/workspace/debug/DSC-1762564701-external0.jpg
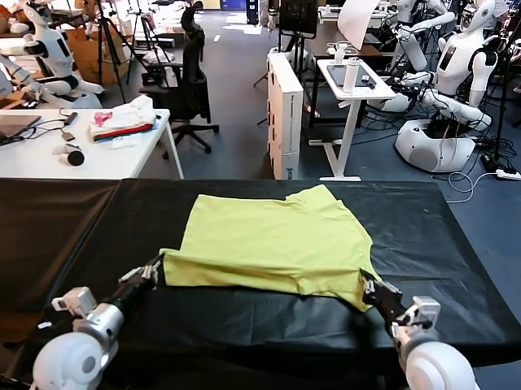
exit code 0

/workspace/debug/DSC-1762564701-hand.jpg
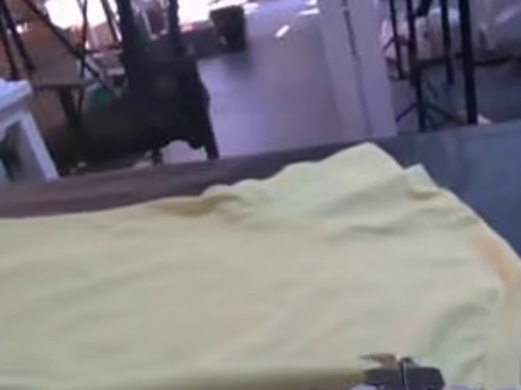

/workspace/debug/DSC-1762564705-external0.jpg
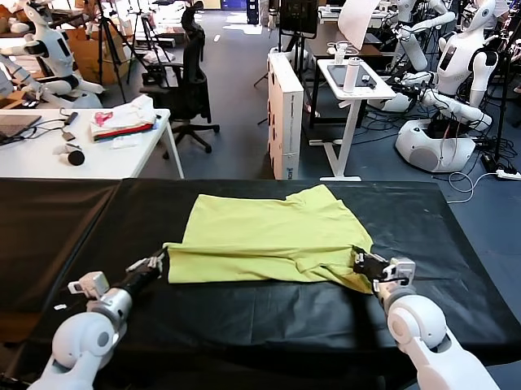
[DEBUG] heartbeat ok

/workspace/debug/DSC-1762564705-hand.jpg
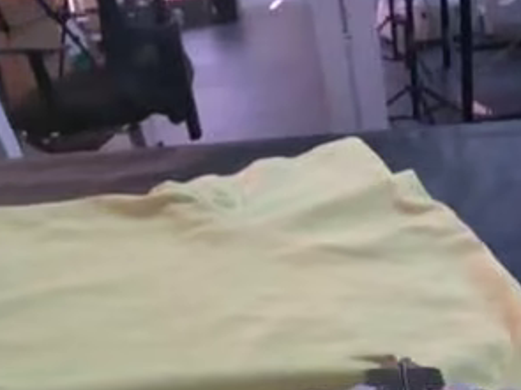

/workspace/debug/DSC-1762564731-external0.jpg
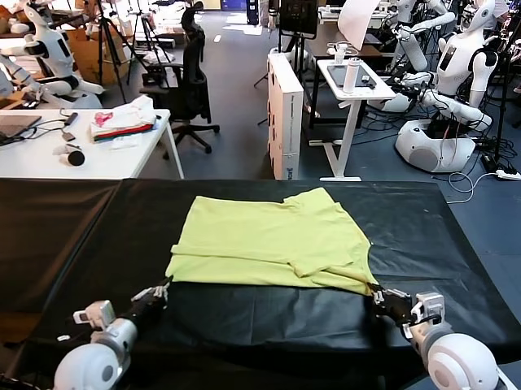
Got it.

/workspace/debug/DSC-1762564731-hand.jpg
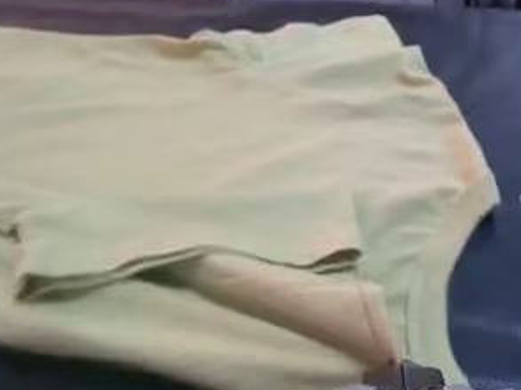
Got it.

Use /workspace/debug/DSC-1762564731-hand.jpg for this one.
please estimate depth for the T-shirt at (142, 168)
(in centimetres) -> 39.5 centimetres from the camera.
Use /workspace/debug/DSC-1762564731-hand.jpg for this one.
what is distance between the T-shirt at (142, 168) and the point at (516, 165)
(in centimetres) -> roughly 24.0 centimetres
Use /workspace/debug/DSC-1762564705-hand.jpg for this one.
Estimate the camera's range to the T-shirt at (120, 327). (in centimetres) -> Looks like 34.4 centimetres.
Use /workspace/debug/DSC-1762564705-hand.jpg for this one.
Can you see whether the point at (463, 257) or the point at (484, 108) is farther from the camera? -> The point at (484, 108) is more distant.
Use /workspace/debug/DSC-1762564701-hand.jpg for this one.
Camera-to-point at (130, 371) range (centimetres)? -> 36.4 centimetres.
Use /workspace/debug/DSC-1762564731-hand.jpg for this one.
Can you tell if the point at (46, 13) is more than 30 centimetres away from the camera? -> Yes.
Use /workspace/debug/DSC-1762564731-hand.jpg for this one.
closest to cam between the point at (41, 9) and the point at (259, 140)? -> The point at (259, 140) is nearer the lens.
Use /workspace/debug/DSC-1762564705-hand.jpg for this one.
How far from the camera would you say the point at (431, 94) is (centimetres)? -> The point at (431, 94) sits about 246.8 centimetres away.
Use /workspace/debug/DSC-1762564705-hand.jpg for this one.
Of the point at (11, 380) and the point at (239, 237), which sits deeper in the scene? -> The point at (239, 237).
